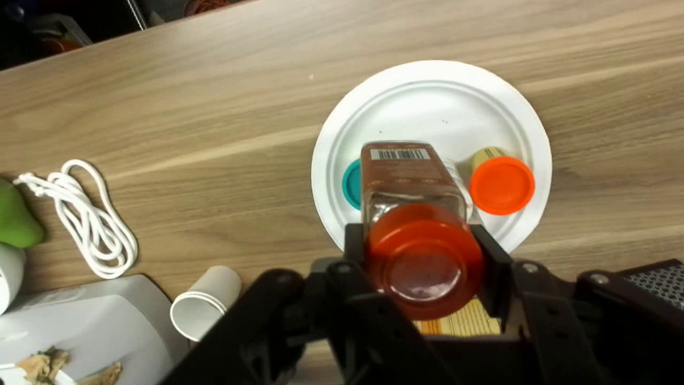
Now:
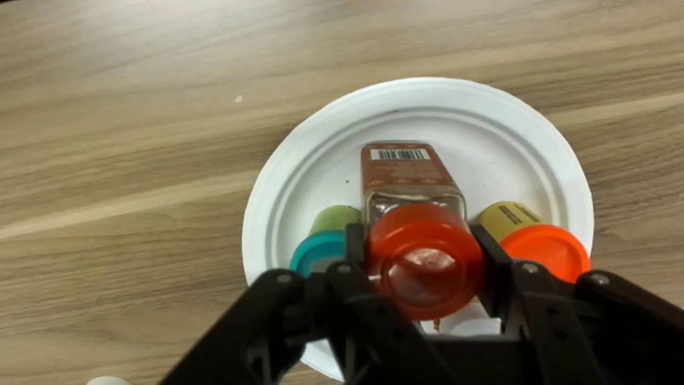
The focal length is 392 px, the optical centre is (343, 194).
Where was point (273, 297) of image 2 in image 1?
on the gripper
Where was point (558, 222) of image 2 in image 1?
[526, 161]
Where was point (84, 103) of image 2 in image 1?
[217, 81]
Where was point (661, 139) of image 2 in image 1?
[605, 101]
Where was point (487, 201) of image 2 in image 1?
[477, 147]
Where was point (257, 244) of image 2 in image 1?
[321, 172]
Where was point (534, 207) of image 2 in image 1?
[509, 150]
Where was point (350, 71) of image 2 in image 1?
[383, 57]
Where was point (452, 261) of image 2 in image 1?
moved
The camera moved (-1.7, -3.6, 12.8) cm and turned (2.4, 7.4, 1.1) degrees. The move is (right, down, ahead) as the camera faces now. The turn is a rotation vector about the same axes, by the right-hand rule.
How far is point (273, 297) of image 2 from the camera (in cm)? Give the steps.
Same point in image 1: it moves with the camera, so can't triangulate
Estimated depth ≈ 10.9 cm
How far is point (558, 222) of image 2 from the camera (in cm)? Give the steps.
Same point in image 1: (526, 161)
Lens distortion: small
Without the rotation = (526, 161) rotated by (-2.4, -7.4, -1.1) degrees = (467, 176)
Shift in x = 467 - 558 = -91 px
Pixels from centre = 467 - 343 = 124 px
Depth = (focal length × move right - pixels from centre × move ahead) / shift = (392 × (-1.7) - 124 × 12.8) / (-91) = (-666.4 - 1587.2) / (-91) = -2253.6 / (-91) = 24.8 cm
